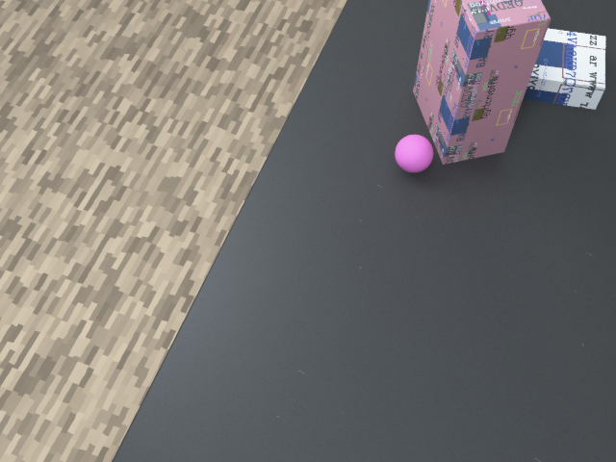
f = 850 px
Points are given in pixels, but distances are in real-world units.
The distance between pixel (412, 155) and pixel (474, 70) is 13.0 cm.
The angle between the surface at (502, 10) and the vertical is 90°.
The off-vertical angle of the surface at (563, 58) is 90°.
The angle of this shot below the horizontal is 59°.
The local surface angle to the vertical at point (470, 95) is 0°.
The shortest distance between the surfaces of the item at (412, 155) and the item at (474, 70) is 1.3 cm.
